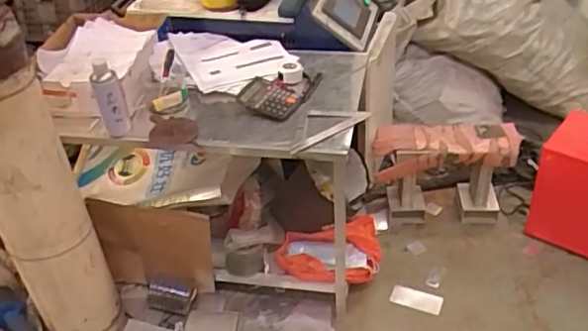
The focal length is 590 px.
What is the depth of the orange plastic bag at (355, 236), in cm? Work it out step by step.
Endpoints: (278, 266), (379, 243)
True size ≈ 30.4 cm
Apparent size = √((379 − 278)² + (266 − 243)²) = 104 px
Distance = focal length × true size / apparent size = 590 × 30.4 / 104 = 172.5 cm
